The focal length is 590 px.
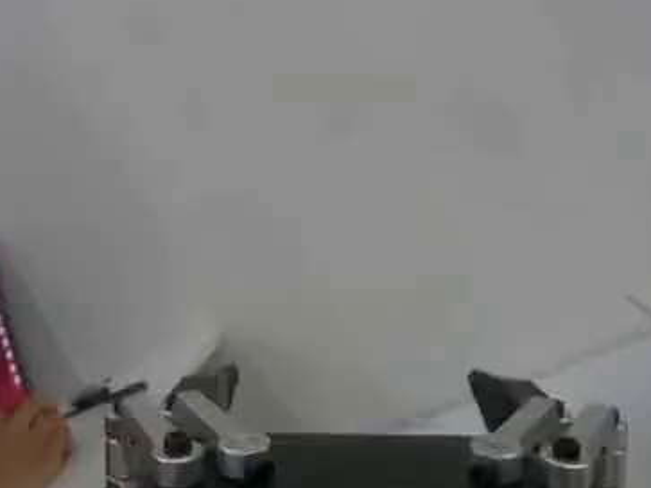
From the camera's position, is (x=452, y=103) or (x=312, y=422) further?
(x=312, y=422)

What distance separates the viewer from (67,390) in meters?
0.810

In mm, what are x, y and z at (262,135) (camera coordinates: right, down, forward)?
(-71, -123, 666)

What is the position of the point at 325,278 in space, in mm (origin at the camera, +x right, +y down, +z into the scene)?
(0, 41, 703)

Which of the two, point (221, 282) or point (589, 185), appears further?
point (221, 282)

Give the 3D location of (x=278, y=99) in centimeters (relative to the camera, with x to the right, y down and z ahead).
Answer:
(-5.2, -16.0, 65.1)

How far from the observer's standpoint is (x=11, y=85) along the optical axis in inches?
27.76

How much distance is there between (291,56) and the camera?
0.635 meters

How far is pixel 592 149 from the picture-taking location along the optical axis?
609 millimetres

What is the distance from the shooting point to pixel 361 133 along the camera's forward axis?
646mm

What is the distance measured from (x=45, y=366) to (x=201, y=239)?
0.997 ft

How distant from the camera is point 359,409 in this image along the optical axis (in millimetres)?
745

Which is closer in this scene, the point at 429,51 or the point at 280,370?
the point at 429,51

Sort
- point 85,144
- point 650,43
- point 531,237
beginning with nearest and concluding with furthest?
1. point 650,43
2. point 531,237
3. point 85,144

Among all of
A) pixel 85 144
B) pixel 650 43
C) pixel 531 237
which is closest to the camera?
pixel 650 43

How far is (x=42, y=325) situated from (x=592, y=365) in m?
0.689

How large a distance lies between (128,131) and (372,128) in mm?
288

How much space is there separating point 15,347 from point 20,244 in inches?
5.18

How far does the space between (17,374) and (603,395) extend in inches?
27.21

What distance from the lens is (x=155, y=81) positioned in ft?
2.202

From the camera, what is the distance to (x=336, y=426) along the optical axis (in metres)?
0.758

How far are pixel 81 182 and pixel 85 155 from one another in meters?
0.034

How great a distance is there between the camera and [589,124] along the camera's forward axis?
0.602m
